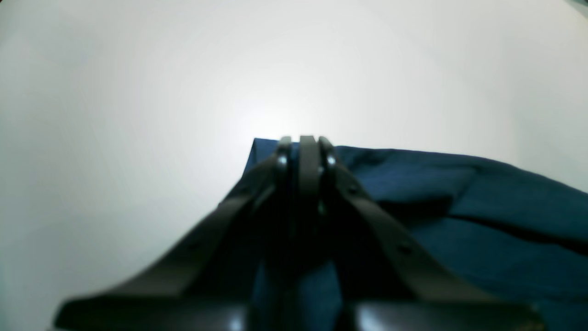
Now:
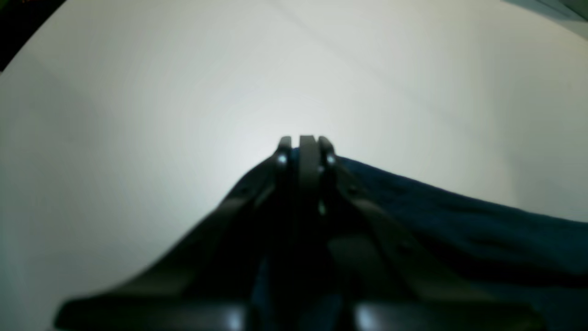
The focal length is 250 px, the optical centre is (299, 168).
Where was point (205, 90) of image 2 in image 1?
[197, 19]
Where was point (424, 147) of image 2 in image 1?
[428, 98]
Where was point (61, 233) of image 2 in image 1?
[32, 153]
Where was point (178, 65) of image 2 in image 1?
out of view
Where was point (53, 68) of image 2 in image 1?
out of view
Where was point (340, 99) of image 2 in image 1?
[343, 41]
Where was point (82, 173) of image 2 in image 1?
[56, 93]
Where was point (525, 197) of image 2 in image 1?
[525, 156]
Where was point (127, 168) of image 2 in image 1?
[106, 92]
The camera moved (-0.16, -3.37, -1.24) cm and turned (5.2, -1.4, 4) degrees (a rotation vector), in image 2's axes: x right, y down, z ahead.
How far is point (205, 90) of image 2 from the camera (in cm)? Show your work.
Match in image 1: (197, 19)
Lens distortion: small
With the camera's turn undone = (197, 19) rotated by (-5.2, 1.4, -4) degrees = (200, 56)
Parallax in y = 56 - 90 = -34 px
Pixels from centre = 56 - 168 = -112 px
Depth = (focal length × move down - pixels from centre × move ahead) / parallax = (250 × (-3.37) - (-112) × (-1.24)) / (-34) = (-842.5 - 138.88) / (-34) = -981.38 / (-34) = 28.9 cm
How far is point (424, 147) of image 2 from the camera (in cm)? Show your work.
Match in image 1: (428, 98)
Lens distortion: small
With the camera's turn undone = (428, 98) rotated by (-5.2, 1.4, -4) degrees = (428, 112)
Parallax in y = 112 - 147 = -35 px
Pixels from centre = 112 - 168 = -56 px
Depth = (focal length × move down - pixels from centre × move ahead) / parallax = (250 × (-3.37) - (-56) × (-1.24)) / (-35) = (-842.5 - 69.44) / (-35) = -911.94 / (-35) = 26.1 cm
